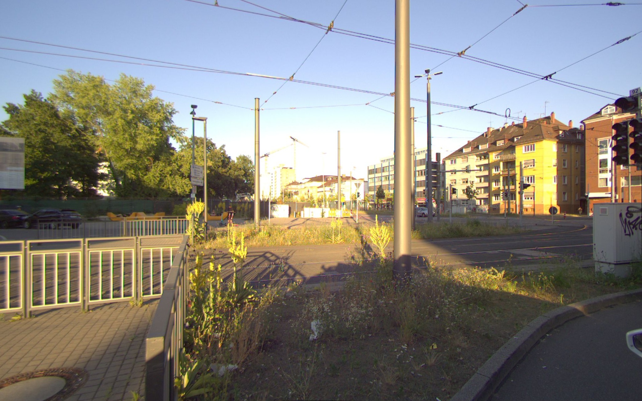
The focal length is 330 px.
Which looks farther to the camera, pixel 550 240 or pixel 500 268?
pixel 550 240

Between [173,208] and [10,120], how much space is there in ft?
97.9

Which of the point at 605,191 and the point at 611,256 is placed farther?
the point at 605,191

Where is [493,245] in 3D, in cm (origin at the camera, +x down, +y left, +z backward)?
(144, -600, -1165)

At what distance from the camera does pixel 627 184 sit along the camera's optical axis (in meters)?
55.4

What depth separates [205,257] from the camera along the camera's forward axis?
9.09 meters

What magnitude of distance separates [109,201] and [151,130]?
15.8 metres

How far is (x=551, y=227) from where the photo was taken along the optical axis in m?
19.9

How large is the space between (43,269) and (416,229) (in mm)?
14874

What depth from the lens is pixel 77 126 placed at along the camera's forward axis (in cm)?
5422

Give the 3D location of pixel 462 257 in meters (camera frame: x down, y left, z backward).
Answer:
(1.43, -3.75, -8.90)

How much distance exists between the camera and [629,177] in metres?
57.9

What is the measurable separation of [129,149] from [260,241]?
51684 mm

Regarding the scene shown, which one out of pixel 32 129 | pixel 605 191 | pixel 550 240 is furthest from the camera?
pixel 605 191

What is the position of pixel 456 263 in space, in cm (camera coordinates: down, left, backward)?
(141, -321, -794)

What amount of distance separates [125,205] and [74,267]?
133 feet

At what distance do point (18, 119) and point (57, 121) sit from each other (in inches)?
163

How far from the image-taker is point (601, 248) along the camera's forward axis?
6.22 metres

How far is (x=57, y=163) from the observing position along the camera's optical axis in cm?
4583

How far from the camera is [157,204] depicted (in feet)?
145

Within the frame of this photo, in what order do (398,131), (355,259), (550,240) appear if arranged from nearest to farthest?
(398,131)
(355,259)
(550,240)

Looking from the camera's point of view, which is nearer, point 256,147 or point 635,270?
point 635,270

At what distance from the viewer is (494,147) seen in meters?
79.6
